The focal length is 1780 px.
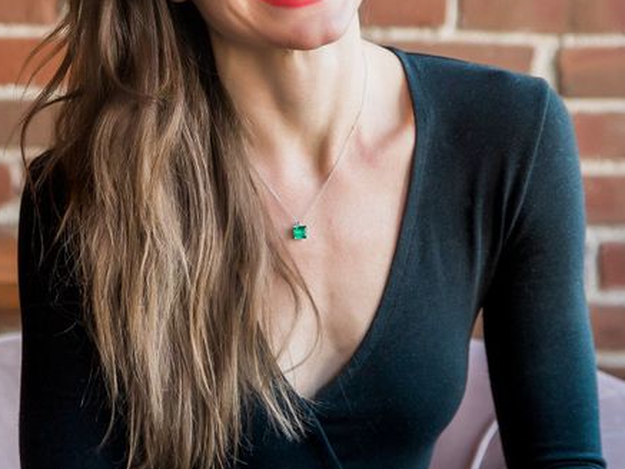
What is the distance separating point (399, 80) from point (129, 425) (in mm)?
382

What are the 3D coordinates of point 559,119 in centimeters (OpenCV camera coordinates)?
(21, -10, 150)

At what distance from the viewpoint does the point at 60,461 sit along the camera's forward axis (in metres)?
1.39

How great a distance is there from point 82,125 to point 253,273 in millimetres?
190

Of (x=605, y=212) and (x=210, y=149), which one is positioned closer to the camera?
(x=210, y=149)

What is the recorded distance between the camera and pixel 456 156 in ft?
4.87

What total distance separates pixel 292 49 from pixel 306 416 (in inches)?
11.7

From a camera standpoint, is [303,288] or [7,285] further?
[7,285]

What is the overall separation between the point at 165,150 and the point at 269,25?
0.46 ft

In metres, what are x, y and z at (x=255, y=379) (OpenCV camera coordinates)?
(-0.05, 0.12, 1.43)

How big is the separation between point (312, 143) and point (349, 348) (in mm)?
181

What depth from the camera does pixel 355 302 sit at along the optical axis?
1.48 m

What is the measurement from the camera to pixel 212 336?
1.44m

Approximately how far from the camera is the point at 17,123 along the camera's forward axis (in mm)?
2312

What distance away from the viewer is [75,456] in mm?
1398

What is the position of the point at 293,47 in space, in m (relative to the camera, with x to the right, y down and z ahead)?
(-0.01, -0.15, 1.41)

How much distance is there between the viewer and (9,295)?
2.06 meters

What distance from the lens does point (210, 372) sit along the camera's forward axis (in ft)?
4.67

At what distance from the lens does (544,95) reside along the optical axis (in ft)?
4.94

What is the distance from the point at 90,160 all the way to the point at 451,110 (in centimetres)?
31
